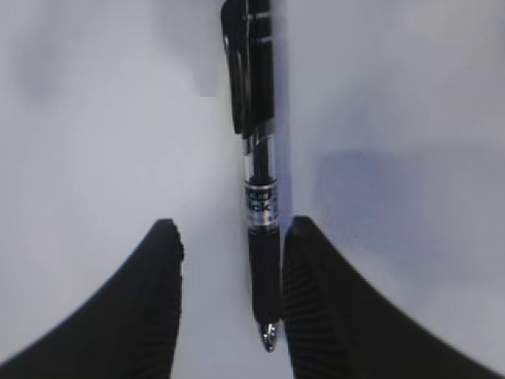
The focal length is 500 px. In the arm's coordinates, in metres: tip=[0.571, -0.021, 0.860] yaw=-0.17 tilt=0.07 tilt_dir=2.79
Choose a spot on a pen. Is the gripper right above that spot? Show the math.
Pen: pixel (255, 136)
Spot straight below the gripper: (237, 139)
Offset right in the image ≈ 0.006 m
Offset up in the image ≈ 0.002 m
Image right, in the arm's axes = (cos(yaw), sin(yaw)) = (cos(-0.17), sin(-0.17)) = (0.986, -0.169)
Image up, in the arm's axes = (-sin(yaw), cos(yaw)) = (0.169, 0.986)
Move = offset right · image right + offset up · image up = 0.006 · (0.986, -0.169) + 0.002 · (0.169, 0.986) = (0.006, 0.001) m
Target = tip + move = (0.571, -0.021) + (0.006, 0.001) = (0.577, -0.020) m
Length of the move = √(0.006² + 0.001²) = 0.006 m
Lined up (within 0.02 m)? 0.006 < 0.02, so yes
